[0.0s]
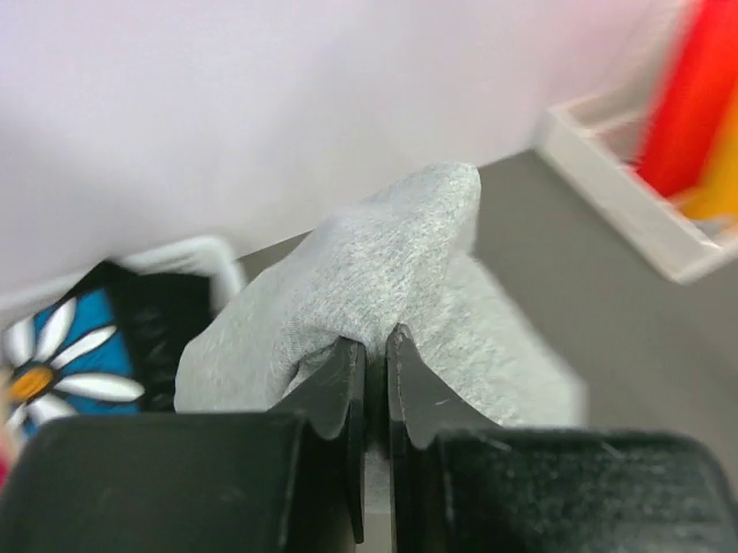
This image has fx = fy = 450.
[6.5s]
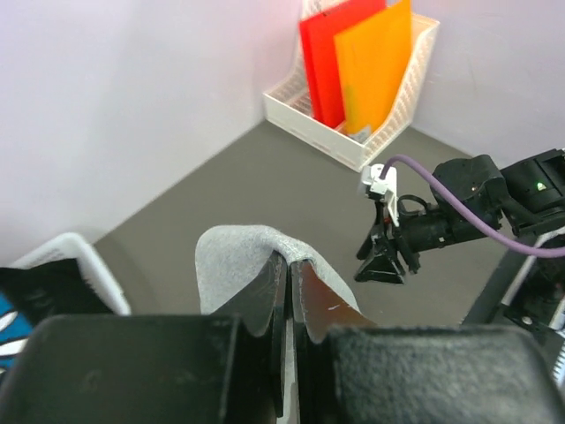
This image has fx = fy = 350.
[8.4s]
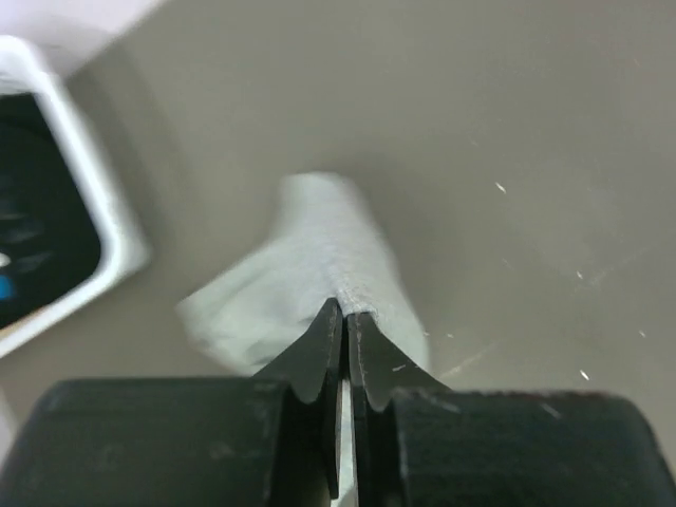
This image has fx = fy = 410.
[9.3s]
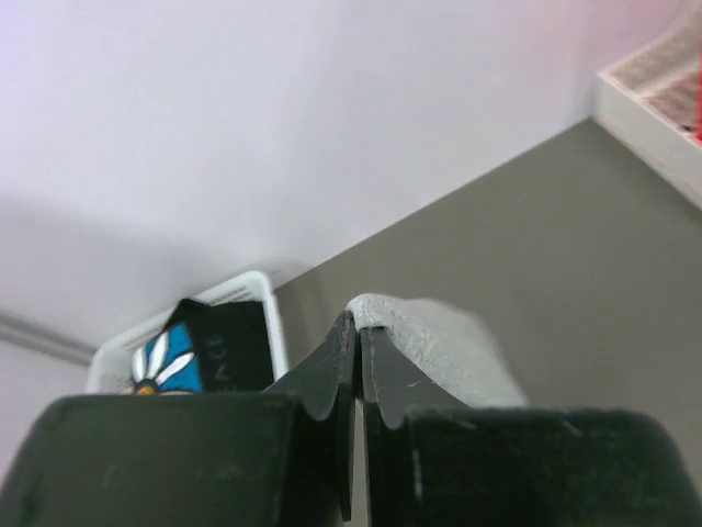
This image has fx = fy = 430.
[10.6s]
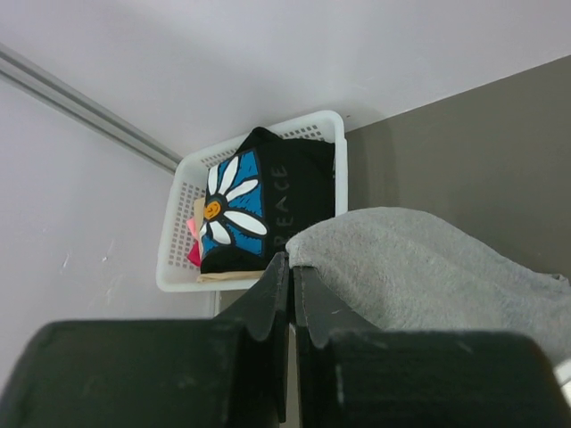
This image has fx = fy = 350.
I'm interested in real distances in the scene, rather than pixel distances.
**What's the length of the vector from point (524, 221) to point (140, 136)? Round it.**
61 cm

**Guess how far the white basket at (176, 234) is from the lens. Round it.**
64 cm

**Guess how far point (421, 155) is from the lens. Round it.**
53 cm

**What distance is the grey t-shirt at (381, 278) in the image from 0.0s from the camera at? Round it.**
14 cm

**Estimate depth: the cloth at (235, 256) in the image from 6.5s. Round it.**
16 cm

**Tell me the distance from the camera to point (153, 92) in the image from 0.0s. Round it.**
45 cm

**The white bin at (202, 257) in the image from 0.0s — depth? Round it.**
59 cm

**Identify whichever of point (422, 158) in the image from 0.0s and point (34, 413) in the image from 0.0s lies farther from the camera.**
point (422, 158) in the image from 0.0s

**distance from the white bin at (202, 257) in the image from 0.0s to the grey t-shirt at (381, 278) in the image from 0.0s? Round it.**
51 cm

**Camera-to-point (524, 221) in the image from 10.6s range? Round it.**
43 cm

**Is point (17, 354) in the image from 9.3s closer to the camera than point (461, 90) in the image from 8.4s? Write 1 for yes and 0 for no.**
0

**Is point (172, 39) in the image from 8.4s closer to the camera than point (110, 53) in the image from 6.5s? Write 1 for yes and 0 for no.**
1

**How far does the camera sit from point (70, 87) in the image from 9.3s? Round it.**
42 cm

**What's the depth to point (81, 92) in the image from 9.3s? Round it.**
43 cm

